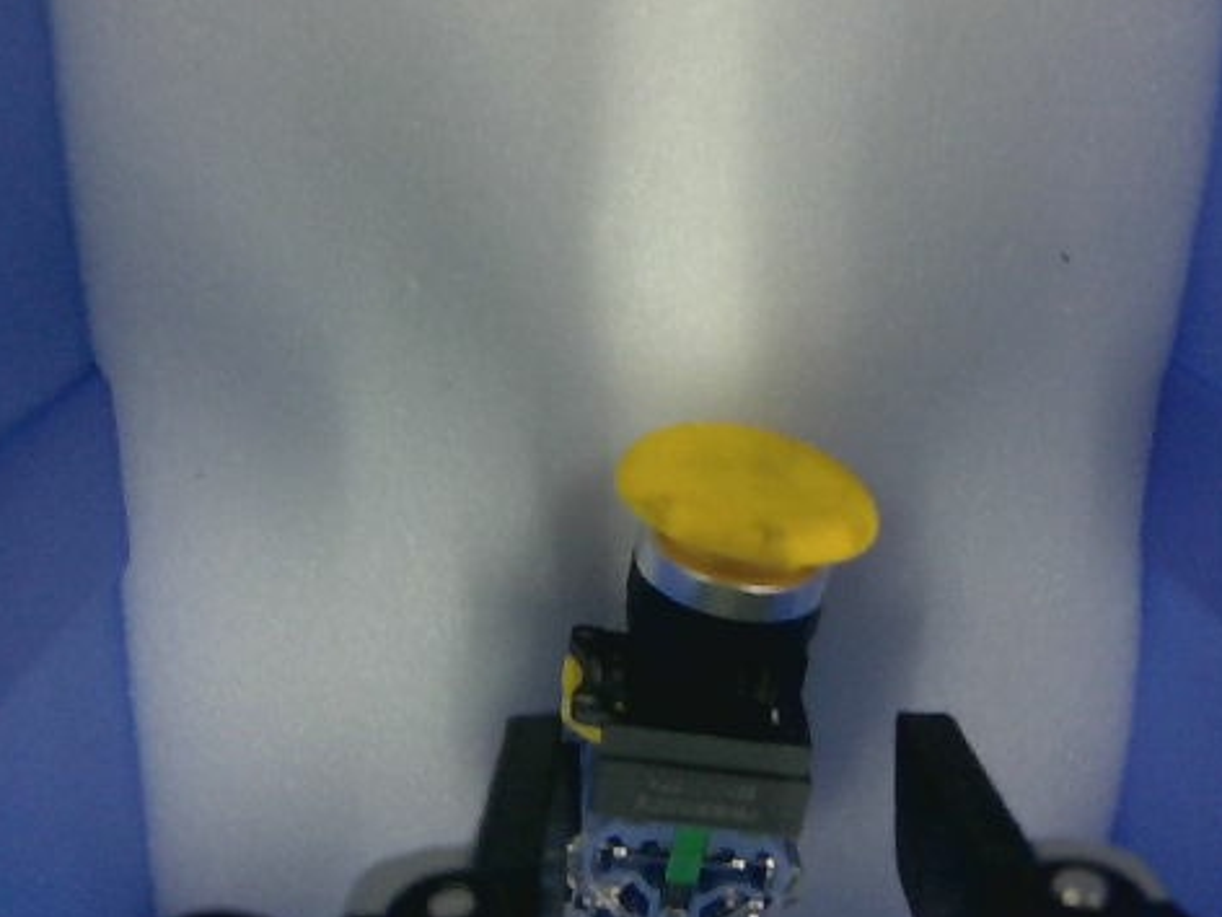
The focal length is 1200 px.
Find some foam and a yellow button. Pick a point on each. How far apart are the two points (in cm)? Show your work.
Foam: at (550, 97), depth ≈ 18.2 cm
Yellow button: at (752, 506), depth ≈ 17.4 cm
Difference across the image ≈ 6.8 cm
Depth difference = 18.2 − 17.4 = 0.8 cm
Distance = √(difference across the image² + depth difference²) = √(6.8² + 0.8²) = 6.8 cm
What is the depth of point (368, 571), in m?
0.202
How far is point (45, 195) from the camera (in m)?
0.174
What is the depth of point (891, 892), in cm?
22.4
